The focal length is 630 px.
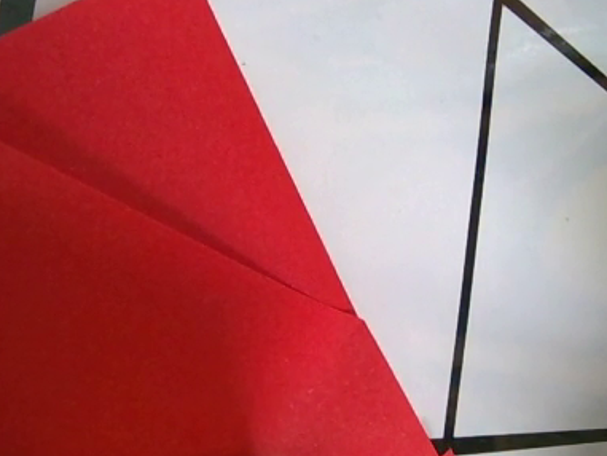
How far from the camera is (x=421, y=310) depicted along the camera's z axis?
0.13 metres

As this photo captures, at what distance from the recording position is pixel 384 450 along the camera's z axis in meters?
0.11

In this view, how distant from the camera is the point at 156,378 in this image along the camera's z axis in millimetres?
78

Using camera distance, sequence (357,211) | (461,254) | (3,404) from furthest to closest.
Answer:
(461,254) → (357,211) → (3,404)

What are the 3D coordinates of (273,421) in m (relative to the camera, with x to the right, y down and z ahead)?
(-0.005, 0.029, 0.093)

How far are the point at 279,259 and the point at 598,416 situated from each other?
0.14 m

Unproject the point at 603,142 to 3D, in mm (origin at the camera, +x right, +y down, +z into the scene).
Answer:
(84, -24, 186)

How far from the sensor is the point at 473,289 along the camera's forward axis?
13.9 centimetres

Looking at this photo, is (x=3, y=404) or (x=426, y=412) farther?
(x=426, y=412)

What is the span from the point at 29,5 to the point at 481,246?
0.10 m

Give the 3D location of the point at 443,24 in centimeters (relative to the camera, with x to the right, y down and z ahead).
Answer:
(2.8, -4.0, 13.1)

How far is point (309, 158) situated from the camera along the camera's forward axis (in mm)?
104

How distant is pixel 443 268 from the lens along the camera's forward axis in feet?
0.43

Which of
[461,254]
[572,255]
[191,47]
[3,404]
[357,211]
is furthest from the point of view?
[572,255]

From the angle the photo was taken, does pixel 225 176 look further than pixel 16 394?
Yes

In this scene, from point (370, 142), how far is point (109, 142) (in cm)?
5.2

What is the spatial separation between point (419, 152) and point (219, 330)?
0.06m

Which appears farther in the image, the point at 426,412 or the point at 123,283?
the point at 426,412

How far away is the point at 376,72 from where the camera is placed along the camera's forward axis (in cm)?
11.6

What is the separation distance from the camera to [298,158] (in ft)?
0.34

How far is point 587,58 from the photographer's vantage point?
17.9 centimetres

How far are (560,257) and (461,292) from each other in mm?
47

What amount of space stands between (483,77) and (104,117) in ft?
0.30
